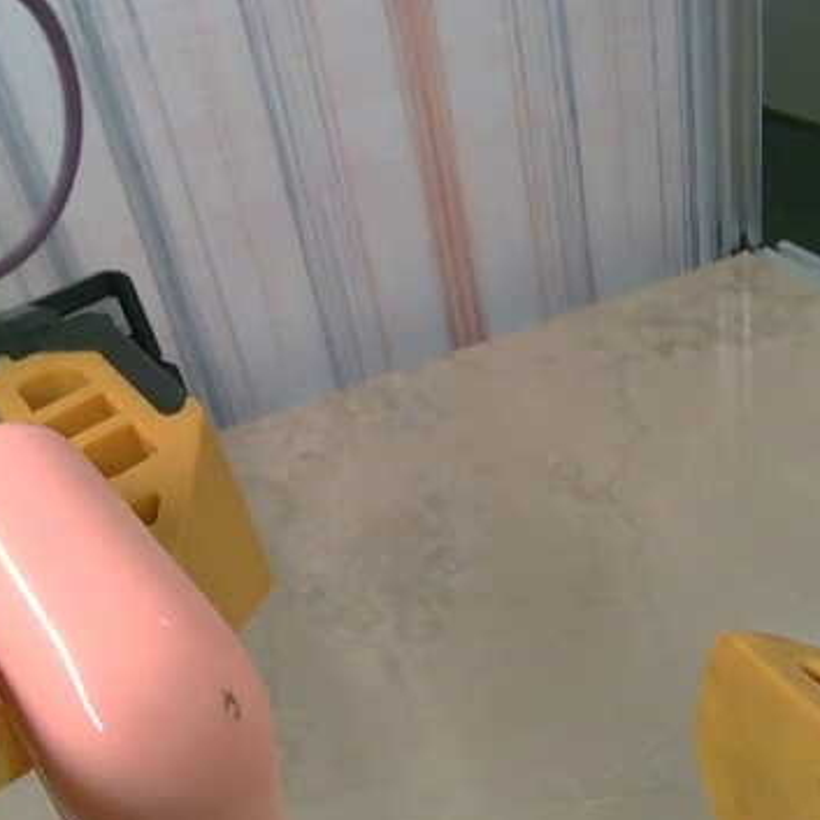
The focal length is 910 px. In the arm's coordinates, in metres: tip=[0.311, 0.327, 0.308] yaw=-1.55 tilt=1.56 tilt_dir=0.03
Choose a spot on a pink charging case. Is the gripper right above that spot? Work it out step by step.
Pink charging case: pixel (128, 686)
Going straight down, the gripper lands: below the image
Error right in the image ≈ -0.018 m
Error up in the image ≈ -0.008 m (measured parallel to the ground, though from here the point appears above the landing spot)
Image right, in the arm's axes = (cos(yaw), sin(yaw)) = (cos(-1.55), sin(-1.55)) = (0.021, -1.000)
Image up, in the arm's axes = (-sin(yaw), cos(yaw)) = (1.000, 0.021)
Move = error right × image right + error up × image up = -0.018 × (0.021, -1.000) + (-0.008) × (1.000, 0.021) = (-0.008, 0.018) m
Goal = tip + move = (0.311, 0.327) + (-0.008, 0.018) = (0.303, 0.345) m
Length of the move = √((-0.008)² + 0.018²) = 0.01970 m
Lined up (within 0.02 m)? 0.01970 < 0.02, so yes
